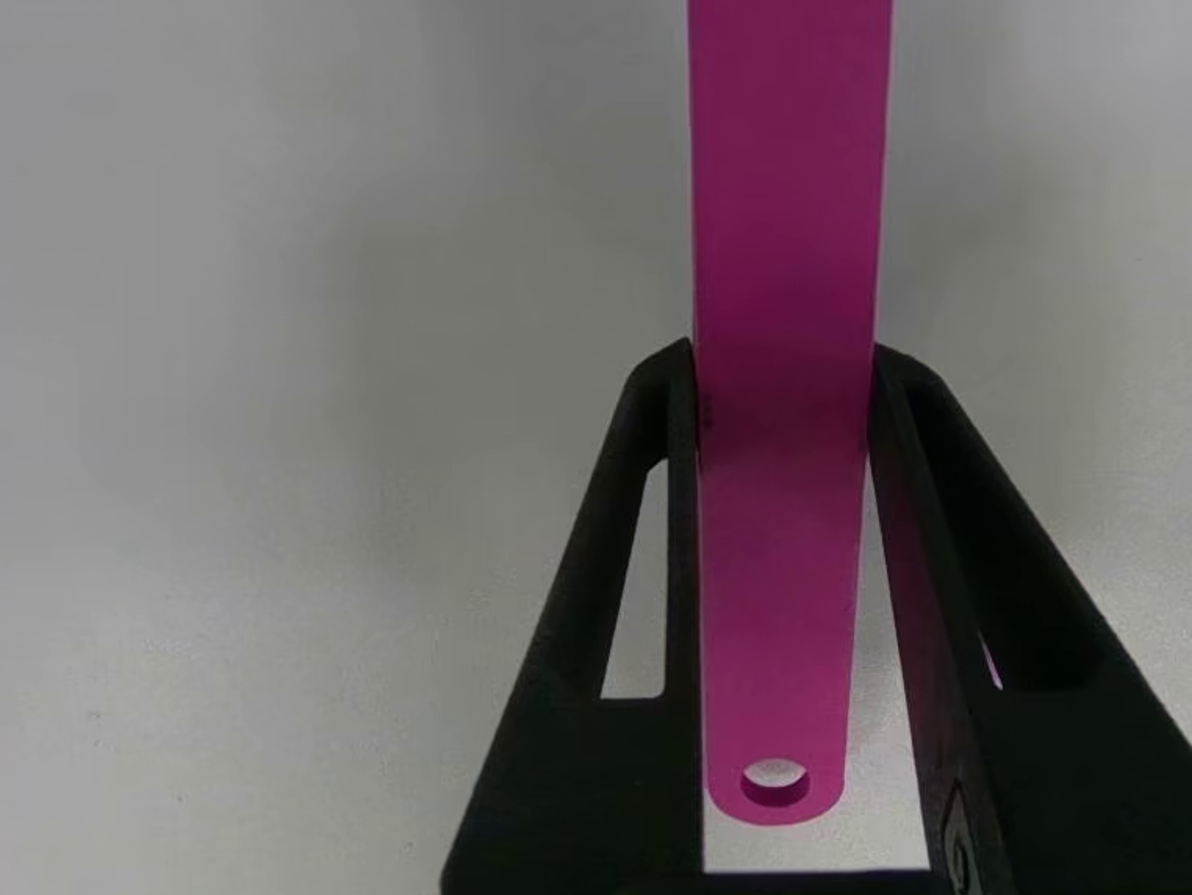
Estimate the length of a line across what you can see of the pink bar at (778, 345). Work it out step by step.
Actual span ≈ 2.0 cm
Opposite edges: (693, 345), (875, 345)
Span in the image = 875 − 693 = 182 px
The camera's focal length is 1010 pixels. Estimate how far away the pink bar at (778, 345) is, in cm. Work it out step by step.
Distance from the camera = focal length × actual span ÷ span in the image = 1010 × 2.0 ÷ 182 = 11.1 cm
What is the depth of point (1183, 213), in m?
0.139
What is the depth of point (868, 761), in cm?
15.5
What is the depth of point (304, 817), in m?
0.157
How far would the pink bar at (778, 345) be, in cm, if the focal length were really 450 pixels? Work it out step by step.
Distance from the camera = focal length × actual span ÷ span in the image = 450 × 2.0 ÷ 182 = 4.9 cm
